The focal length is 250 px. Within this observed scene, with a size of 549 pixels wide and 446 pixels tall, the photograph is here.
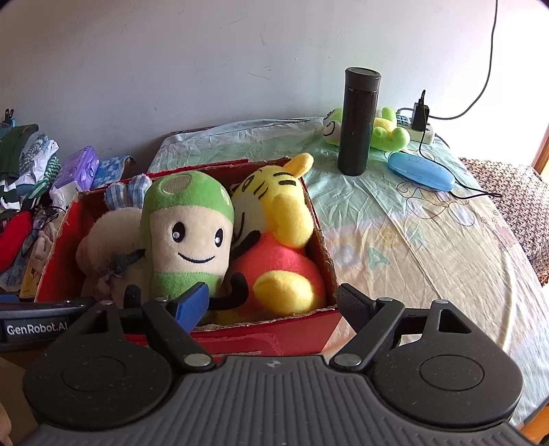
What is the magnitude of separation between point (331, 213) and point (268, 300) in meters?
0.27

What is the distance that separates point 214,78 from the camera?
1.791 ft

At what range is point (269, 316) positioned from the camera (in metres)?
0.18

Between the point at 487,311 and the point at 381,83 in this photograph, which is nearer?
the point at 487,311

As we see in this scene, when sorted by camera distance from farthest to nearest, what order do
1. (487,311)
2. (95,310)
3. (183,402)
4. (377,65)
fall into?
(377,65)
(487,311)
(95,310)
(183,402)

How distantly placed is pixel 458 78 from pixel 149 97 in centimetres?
90.8

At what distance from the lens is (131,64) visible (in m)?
0.47

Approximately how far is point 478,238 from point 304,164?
37.4cm

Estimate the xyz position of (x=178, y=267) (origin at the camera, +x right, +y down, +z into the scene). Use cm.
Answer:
(-6.6, 3.1, 16.6)

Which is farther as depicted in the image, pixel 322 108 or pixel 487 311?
pixel 322 108

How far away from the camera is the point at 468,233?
368 mm

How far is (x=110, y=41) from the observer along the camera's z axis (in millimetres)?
411

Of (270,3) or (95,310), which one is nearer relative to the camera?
(95,310)

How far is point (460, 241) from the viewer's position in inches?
14.11

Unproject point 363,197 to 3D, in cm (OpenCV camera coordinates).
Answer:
(15.7, -4.4, 43.2)

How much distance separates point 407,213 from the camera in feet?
1.33

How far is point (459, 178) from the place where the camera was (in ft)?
1.55

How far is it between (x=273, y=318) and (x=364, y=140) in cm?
36.5

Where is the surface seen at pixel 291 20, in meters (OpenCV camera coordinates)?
(0.038, -0.467, 0.455)

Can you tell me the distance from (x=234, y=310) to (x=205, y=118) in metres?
0.57

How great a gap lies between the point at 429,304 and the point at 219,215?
0.29 metres

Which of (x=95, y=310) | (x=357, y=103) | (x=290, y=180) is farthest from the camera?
(x=357, y=103)

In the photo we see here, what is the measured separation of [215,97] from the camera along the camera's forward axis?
58.5 cm
